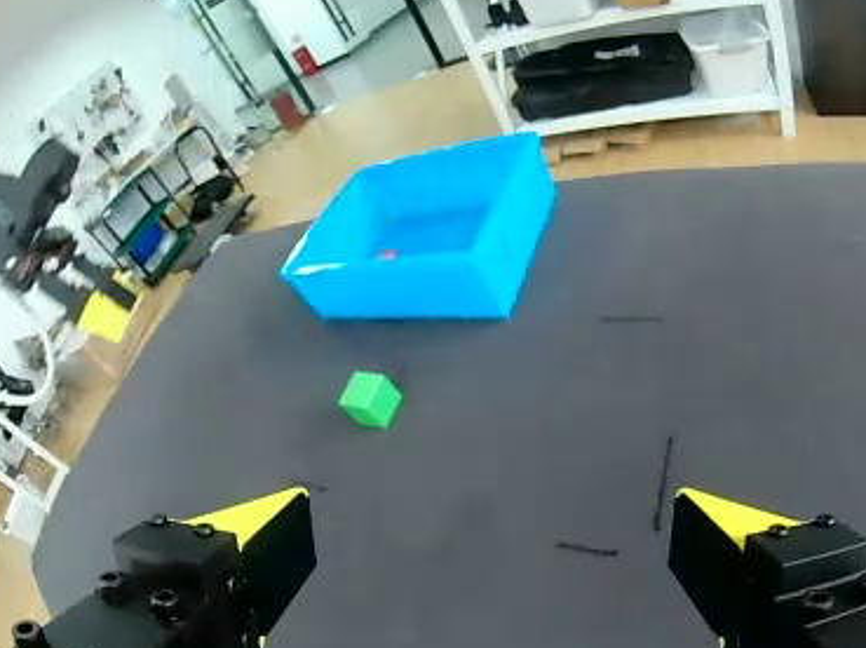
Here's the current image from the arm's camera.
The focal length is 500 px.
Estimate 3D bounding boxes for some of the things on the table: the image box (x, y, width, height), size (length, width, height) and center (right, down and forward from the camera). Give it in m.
- green cube: [338, 371, 63, 59]; [0.034, 0.031, 0.027]; [-0.046, 0.060, 0.376] m

